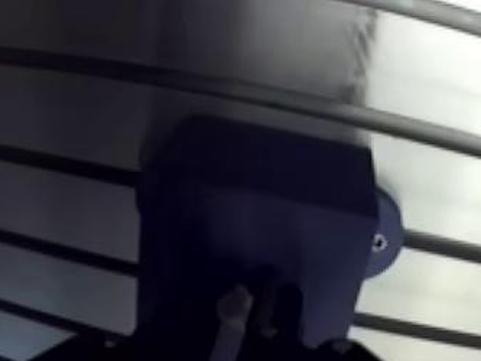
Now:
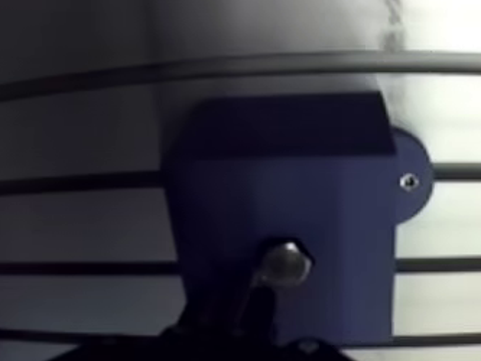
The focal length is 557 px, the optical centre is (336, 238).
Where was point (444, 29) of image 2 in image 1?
[409, 93]
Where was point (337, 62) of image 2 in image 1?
[297, 102]
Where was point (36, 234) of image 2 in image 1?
out of view
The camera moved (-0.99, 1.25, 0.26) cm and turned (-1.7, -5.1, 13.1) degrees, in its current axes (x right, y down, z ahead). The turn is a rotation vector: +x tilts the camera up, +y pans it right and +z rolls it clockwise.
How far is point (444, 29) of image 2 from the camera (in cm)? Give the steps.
Same point in image 1: (409, 93)
Lens distortion: too large to triangulate
Estimated depth ≈ 21.1 cm
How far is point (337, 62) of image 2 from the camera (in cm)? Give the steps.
Same point in image 1: (297, 102)
Lens distortion: too large to triangulate
Estimated depth ≈ 22.2 cm
